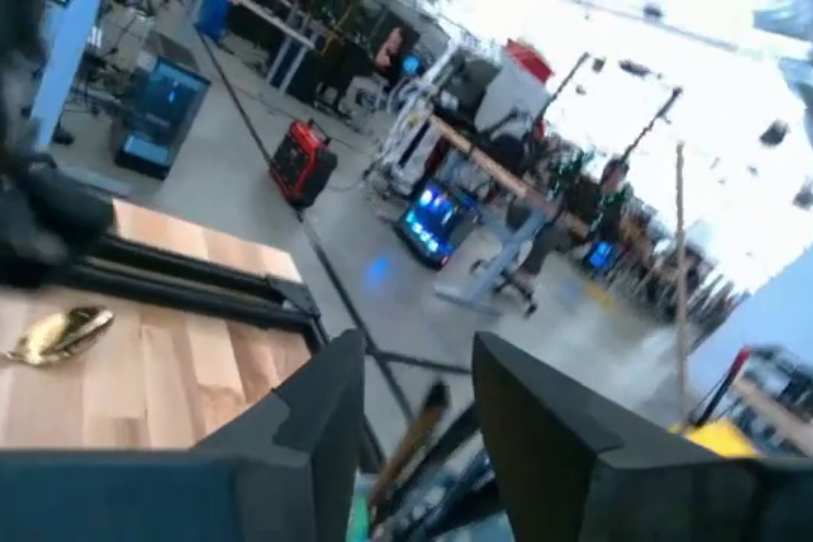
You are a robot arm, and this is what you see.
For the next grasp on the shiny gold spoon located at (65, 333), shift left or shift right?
left
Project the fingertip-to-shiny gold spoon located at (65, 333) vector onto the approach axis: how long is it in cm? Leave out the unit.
23
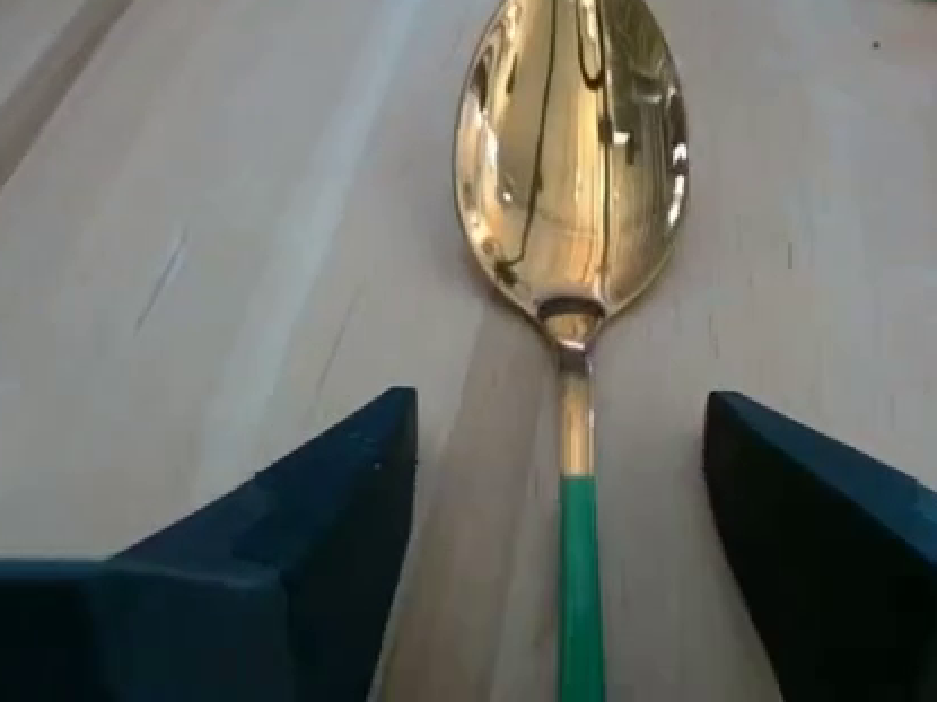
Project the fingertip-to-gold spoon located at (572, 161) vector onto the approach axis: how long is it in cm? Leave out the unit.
3
